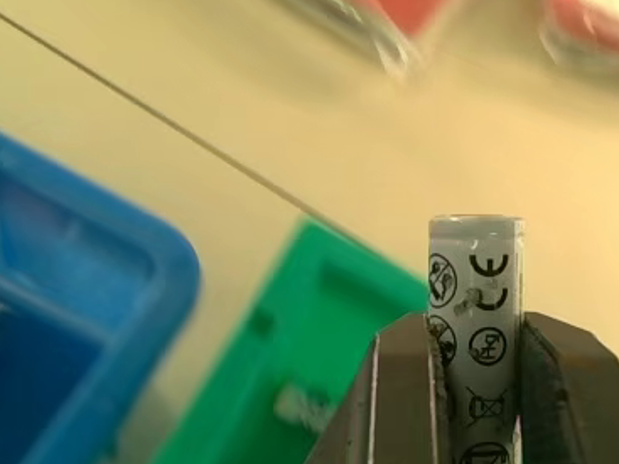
Give me the range from the camera to pixel (260, 58). -> I'd say 29.8 cm.
Of pixel (277, 90) and pixel (105, 253), which lies nearer to the camera? -> Pixel (105, 253) is nearer.
Tell me the distance from the viewpoint to pixel (76, 409). -> Estimated at 14.1 cm.
For this photo, is pixel (500, 232) or pixel (31, 296) closer to the camera? -> That would be pixel (500, 232).
What's the camera depth reading for pixel (602, 24)? -> The camera is 34.2 cm from pixel (602, 24).
Based on this photo, what's the distance between pixel (105, 253) and pixel (260, 58)? -> roughly 14.9 cm
Estimate the true distance between pixel (500, 232) and pixel (277, 90). -> Close to 21.7 cm.
